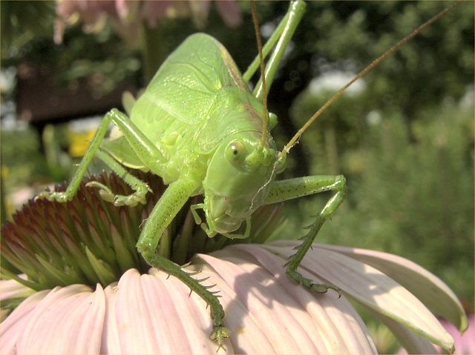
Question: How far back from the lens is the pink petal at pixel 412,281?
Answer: 7.6 cm.

